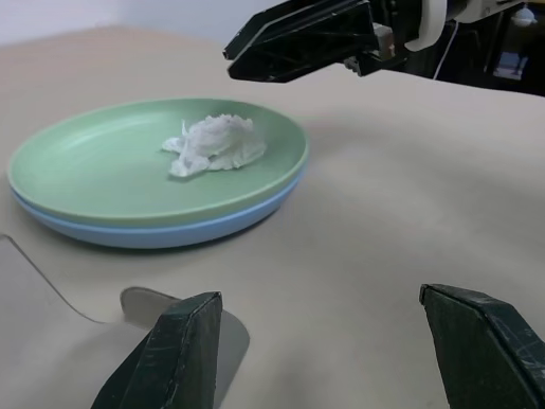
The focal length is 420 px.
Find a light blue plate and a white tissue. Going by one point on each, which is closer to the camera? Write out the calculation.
Light blue plate: at (128, 237), depth ≈ 22.5 cm
White tissue: at (222, 142), depth ≈ 32.3 cm
Depths: 22.5 < 32.3
Closer to the camera: light blue plate
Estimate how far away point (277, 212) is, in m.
0.28
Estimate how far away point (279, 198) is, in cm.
25.5
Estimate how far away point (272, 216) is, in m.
0.27
